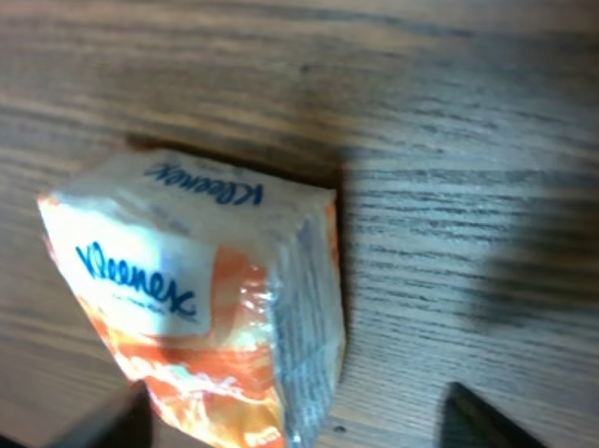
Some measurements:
Current distance from fingertips to the orange-and-white Kleenex tissue pack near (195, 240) in cm?
Answer:
Around 4.1 cm.
